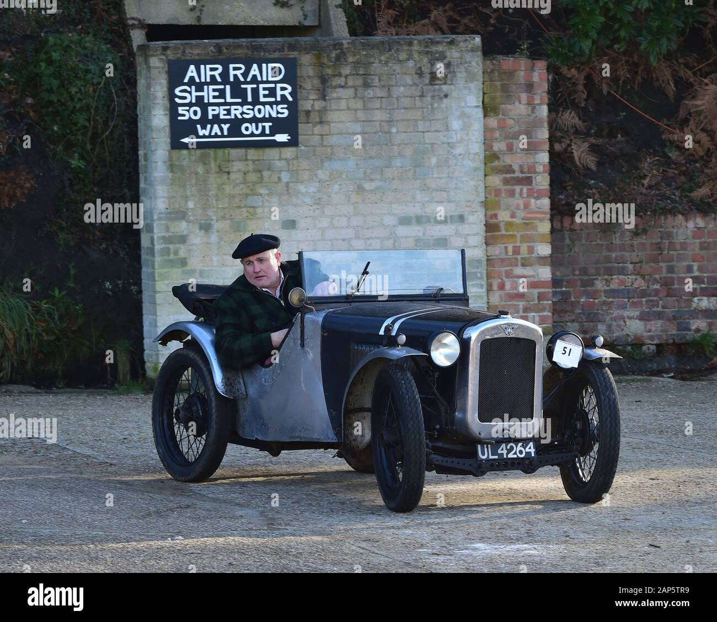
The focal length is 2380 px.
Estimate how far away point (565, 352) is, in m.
13.000
